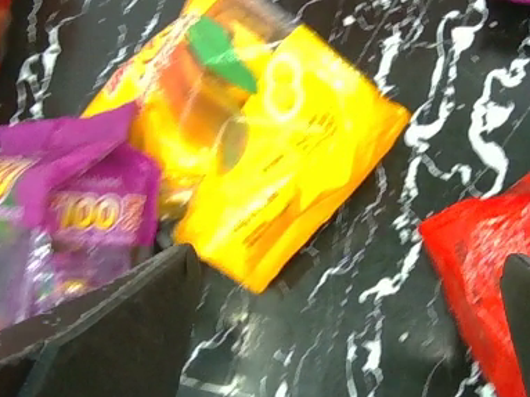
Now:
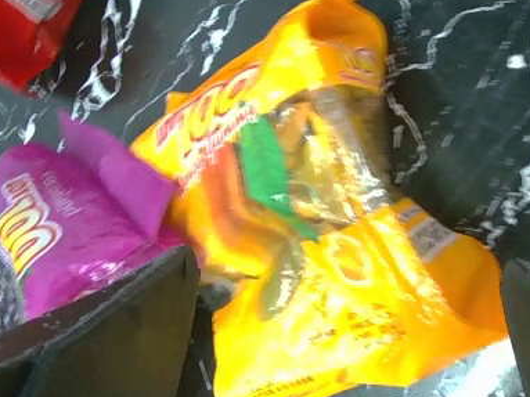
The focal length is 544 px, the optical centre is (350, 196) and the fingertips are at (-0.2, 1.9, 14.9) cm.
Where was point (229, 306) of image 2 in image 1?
[190, 207]
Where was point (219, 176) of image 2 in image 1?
[175, 70]
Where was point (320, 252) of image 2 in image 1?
[259, 101]
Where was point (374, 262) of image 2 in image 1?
[302, 66]
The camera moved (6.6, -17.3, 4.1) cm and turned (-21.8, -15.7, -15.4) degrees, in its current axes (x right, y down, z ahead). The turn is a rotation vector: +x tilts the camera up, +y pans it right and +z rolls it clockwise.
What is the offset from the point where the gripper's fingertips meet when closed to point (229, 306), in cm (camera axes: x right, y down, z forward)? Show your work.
Match in image 1: (190, 207)
Lens distortion: small
Corrected for the turn = (190, 207) rotated by (21.8, 15.7, 15.4) degrees = (369, -29)
Parallax in y = -29 - 306 = -335 px
Pixels from centre = -29 - 196 = -225 px
Depth = (focal length * move down - pixels from centre * move ahead) / parallax = (544 * (-17.3) - (-225) * 4.1) / (-335) = (-9411.2 - (-922.5)) / (-335) = -8488.7 / (-335) = 25.3 cm
Right of the camera = (x - centre x) * depth / focal length = (229 - 350) * 25.3 / 544 = -5.6 cm
Down from the camera = (y - centre y) * depth / focal length = (306 - 196) * 25.3 / 544 = 5.1 cm
From the fingertips = (right, down, depth) - fingertips = (-5.6, 5.1, 25.3) - (-0.2, 1.9, 14.9) = (-5.4, 3.2, 10.4) cm
Is that point where the fingertips would close? no
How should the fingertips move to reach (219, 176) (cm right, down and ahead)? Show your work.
Match in image 1: (175, 70)
Lens distortion: small
Corrected for the turn = (175, 70) rotated by (21.8, 15.7, 15.4) degrees = (387, -200)
Parallax in y = -200 - 176 = -376 px
Pixels from centre = -200 - 196 = -396 px
Depth = (focal length * move down - pixels from centre * move ahead) / parallax = (544 * (-17.3) - (-396) * 4.1) / (-376) = (-9411.2 - (-1623.6)) / (-376) = -7787.6 / (-376) = 20.7 cm
Right of the camera = (x - centre x) * depth / focal length = (219 - 350) * 20.7 / 544 = -5.0 cm
Down from the camera = (y - centre y) * depth / focal length = (176 - 196) * 20.7 / 544 = -0.8 cm
From the fingertips = (right, down, depth) - fingertips = (-5.0, -0.8, 20.7) - (-0.2, 1.9, 14.9) = (-4.8, -2.7, 5.8) cm
Is that point where the fingertips would close? no
